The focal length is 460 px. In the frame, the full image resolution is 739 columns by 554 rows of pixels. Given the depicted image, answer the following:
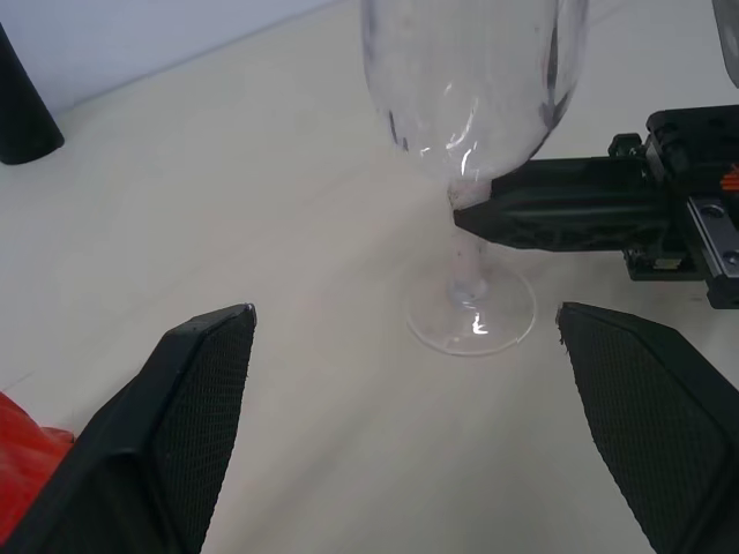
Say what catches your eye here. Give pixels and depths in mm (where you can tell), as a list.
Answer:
- bottle (23, 451): 140 mm
- glass (473, 81)

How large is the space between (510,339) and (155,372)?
0.178m

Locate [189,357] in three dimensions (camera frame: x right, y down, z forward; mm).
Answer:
(-28, 12, 71)

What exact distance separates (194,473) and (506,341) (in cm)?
17.2

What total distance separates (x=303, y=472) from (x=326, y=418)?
2.6 cm

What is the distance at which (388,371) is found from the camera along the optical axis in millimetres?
215

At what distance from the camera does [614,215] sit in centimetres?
16.4

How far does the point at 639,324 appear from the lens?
7.9 cm

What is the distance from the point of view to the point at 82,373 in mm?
240

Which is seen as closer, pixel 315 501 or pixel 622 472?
pixel 622 472

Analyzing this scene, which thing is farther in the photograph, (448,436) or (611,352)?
(448,436)

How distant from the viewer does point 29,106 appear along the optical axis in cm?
40.1

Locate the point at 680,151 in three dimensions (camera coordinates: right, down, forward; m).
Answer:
(0.110, -0.046, 0.156)

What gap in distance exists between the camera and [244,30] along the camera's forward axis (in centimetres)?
59.0

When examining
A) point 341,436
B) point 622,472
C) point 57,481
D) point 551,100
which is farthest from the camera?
point 341,436

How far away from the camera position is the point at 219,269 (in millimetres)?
281

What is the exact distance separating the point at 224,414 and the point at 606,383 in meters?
0.071

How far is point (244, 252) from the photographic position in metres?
0.290
